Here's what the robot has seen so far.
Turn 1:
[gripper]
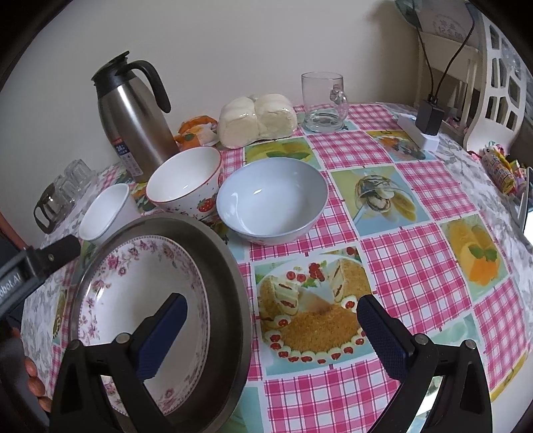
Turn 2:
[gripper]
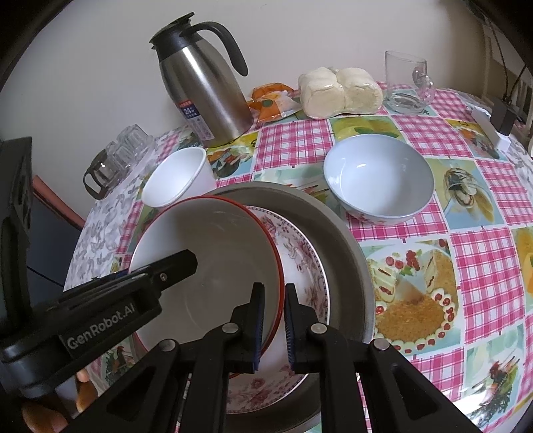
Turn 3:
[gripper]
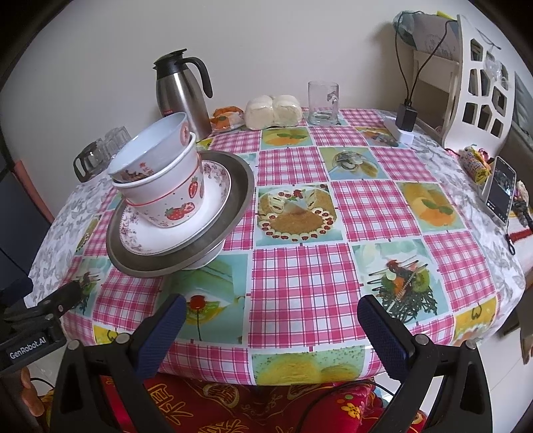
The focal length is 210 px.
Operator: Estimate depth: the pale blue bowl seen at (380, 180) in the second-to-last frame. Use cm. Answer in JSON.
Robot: {"answer_cm": 20.6}
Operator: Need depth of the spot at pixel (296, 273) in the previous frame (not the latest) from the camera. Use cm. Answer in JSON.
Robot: {"answer_cm": 16.5}
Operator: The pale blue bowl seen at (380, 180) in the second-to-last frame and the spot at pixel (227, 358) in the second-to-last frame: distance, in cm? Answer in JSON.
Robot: {"answer_cm": 22.8}
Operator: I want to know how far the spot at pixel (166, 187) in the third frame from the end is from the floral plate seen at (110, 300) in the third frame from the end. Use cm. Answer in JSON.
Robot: {"answer_cm": 17.9}
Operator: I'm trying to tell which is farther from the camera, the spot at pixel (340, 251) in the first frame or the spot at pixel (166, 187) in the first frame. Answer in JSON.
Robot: {"answer": "spot at pixel (166, 187) in the first frame"}
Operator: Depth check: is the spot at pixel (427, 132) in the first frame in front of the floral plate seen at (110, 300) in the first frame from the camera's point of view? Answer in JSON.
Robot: {"answer": false}
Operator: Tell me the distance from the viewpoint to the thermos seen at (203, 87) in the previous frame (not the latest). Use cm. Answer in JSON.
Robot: {"answer_cm": 26.9}
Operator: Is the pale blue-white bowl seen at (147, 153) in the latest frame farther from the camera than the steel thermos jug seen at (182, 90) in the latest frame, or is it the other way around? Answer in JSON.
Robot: {"answer": "steel thermos jug"}
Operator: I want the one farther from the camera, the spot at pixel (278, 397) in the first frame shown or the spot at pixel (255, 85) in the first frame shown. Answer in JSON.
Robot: {"answer": "spot at pixel (255, 85) in the first frame shown"}
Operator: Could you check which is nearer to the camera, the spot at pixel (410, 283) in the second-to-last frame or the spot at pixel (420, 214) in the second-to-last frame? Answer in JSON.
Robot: {"answer": "spot at pixel (410, 283) in the second-to-last frame"}
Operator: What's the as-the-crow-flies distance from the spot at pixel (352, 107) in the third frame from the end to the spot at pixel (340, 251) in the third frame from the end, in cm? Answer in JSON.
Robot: {"answer_cm": 42.1}
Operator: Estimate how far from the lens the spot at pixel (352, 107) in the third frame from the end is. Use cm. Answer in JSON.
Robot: {"answer_cm": 41.9}
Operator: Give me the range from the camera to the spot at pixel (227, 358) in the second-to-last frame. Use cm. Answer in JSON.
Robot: {"answer_cm": 6.3}
